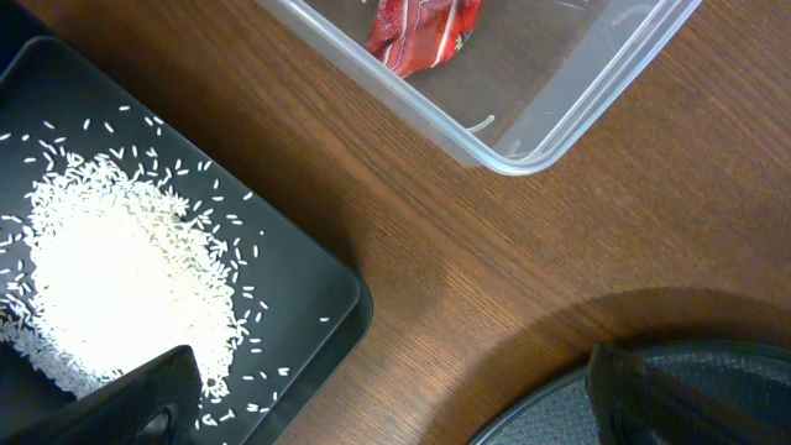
My fingers need to get to the black tray at (56, 90). Left or right, up or down, forward or back, by how much each?
A: 0.202 metres left, 0.039 metres down, 0.175 metres forward
B: 0.202 metres left, 0.039 metres up, 0.175 metres forward
C: 0.202 metres right, 0.039 metres up, 0.175 metres forward
D: 0.202 metres right, 0.039 metres down, 0.175 metres forward
B
Is the red wrapper at (422, 31) right of the gripper or left of it?
A: right
B: left
A
How much more must the gripper move forward for its fingers to be level with the red wrapper at (422, 31)?
A: 0.089 metres
B: 0.169 metres
B
